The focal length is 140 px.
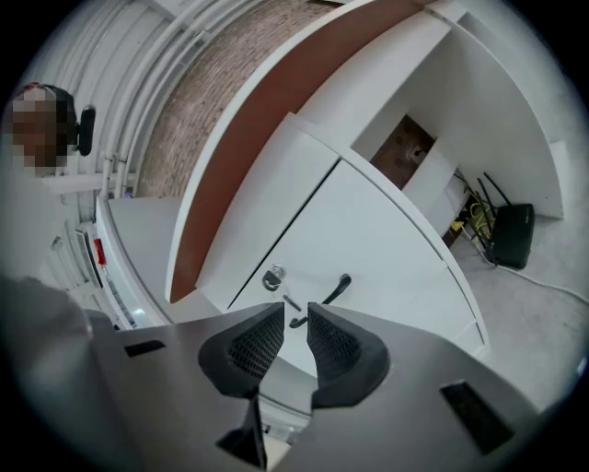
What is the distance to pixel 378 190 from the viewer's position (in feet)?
0.409

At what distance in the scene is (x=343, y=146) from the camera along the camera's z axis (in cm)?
12.2

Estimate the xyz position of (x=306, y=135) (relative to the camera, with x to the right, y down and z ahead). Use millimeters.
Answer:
(12, -104, 128)

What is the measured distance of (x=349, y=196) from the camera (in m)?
0.133

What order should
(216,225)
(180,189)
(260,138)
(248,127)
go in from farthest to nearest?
(180,189) > (216,225) > (260,138) > (248,127)

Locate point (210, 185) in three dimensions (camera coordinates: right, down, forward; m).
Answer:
(-0.083, -0.046, 0.118)

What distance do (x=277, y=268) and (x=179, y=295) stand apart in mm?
196

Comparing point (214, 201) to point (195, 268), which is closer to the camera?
point (214, 201)

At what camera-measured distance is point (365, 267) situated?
0.472 ft

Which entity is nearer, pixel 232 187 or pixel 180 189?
pixel 232 187

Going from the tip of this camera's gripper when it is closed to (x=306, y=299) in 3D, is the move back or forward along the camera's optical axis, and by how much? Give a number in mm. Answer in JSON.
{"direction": "forward", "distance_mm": 62}

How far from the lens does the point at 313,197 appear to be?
141 millimetres

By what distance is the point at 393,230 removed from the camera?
129 millimetres

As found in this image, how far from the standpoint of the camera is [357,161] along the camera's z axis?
0.121 meters

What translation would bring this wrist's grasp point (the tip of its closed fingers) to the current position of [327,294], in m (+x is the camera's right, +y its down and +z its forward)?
(0.046, 0.022, 0.055)

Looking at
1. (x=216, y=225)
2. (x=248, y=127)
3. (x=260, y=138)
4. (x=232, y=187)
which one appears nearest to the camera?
(x=248, y=127)

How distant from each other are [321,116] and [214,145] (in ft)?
0.384

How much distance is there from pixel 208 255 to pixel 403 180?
777 millimetres

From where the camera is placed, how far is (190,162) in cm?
77.9

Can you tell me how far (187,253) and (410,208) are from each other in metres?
0.265

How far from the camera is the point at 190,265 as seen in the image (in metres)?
0.174

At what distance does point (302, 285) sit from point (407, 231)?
0.445 ft

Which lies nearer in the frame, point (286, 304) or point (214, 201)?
point (214, 201)

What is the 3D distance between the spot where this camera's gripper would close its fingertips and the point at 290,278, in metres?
0.061

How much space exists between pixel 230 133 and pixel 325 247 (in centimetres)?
14.3

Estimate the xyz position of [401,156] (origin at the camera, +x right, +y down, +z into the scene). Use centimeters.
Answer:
(49.3, -36.0, 50.4)

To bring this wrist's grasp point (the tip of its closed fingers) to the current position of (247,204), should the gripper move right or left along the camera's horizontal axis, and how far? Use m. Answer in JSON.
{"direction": "left", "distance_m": 0.052}
